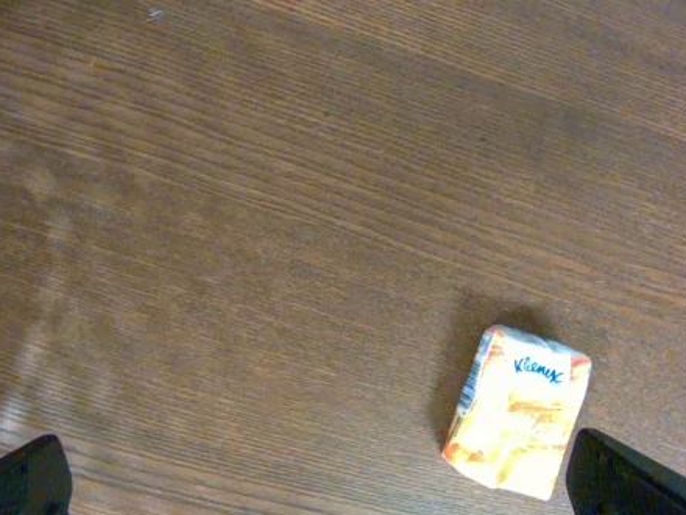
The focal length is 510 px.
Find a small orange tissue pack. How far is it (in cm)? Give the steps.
Pixel: (527, 383)
Edges: (491, 488), (542, 338)
Apparent size = sqrt((542 - 491)**2 + (488 - 338)**2) = 158 px
Physical size ~ 7.9 cm
Distance = focal length * physical size / apparent size = 510 * 7.9 / 158 = 25.5 cm
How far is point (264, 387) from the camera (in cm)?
27.0
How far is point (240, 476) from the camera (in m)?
0.270
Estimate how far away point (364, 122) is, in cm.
27.2
